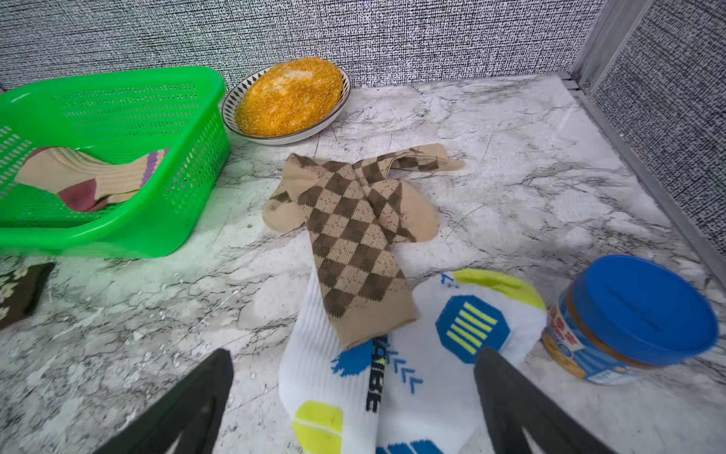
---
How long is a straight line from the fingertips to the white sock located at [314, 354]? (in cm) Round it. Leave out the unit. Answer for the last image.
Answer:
14
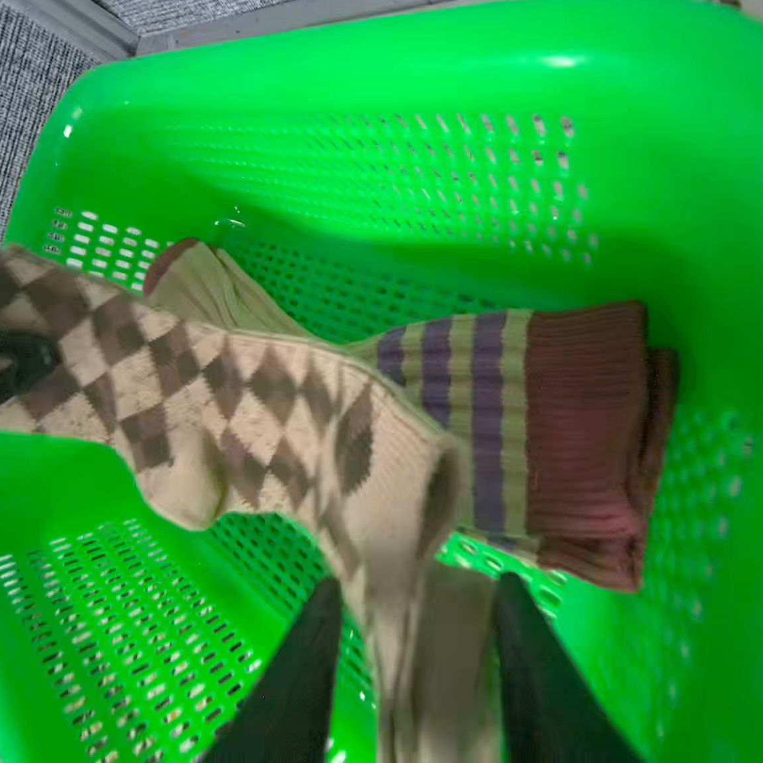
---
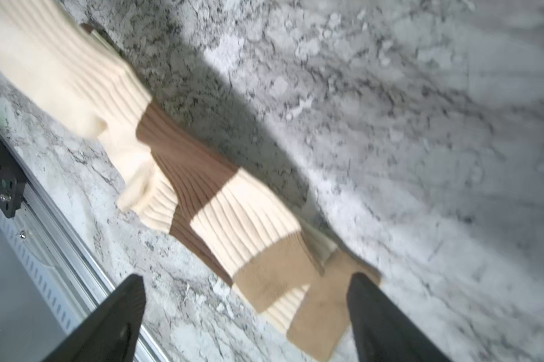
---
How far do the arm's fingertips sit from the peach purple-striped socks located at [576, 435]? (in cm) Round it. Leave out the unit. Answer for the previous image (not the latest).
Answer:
8
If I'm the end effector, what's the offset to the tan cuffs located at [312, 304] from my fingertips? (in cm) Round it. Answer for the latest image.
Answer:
right by 4 / down by 6 / forward by 4
